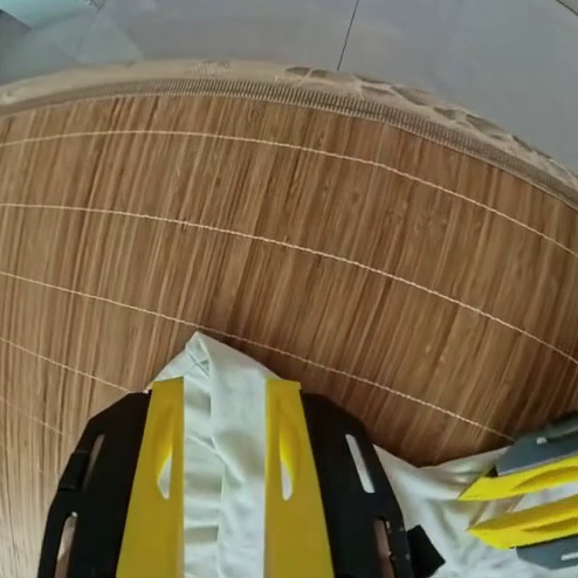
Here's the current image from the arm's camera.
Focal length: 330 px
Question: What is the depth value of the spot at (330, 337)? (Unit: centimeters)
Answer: 21.9 centimeters

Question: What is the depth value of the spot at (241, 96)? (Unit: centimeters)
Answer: 23.5 centimeters

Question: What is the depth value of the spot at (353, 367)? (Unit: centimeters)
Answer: 21.7 centimeters

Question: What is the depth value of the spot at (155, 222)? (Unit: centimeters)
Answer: 23.9 centimeters

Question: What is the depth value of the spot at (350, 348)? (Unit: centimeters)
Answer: 21.7 centimeters

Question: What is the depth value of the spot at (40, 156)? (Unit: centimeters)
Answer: 26.0 centimeters

